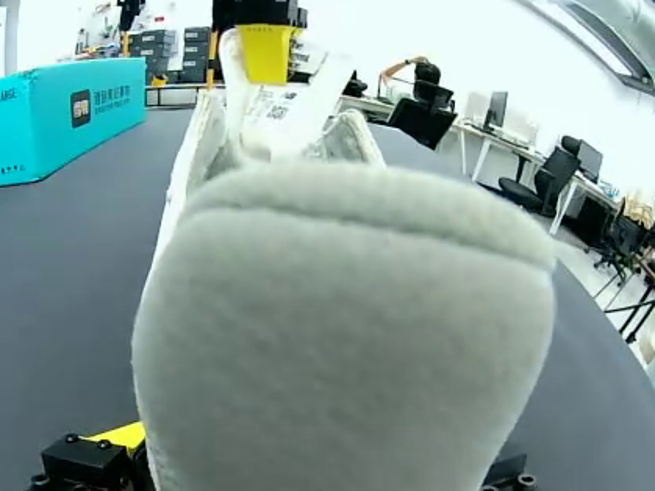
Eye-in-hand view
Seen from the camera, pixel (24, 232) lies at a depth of 21 centimeters.
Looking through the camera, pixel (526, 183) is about 301 centimeters away.
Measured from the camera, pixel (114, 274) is 19 centimeters away.
